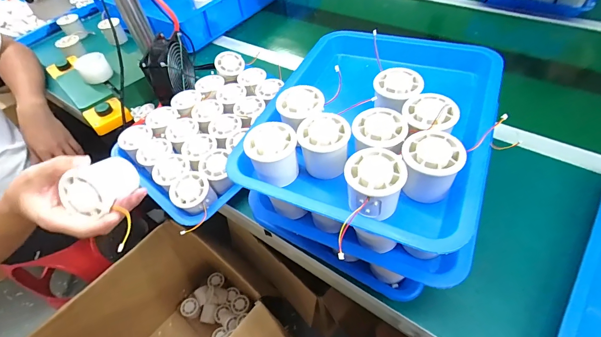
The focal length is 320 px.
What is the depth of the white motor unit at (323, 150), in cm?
35.7
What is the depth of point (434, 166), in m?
0.30
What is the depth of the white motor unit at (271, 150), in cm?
36.1
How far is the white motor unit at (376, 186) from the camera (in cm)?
31.5
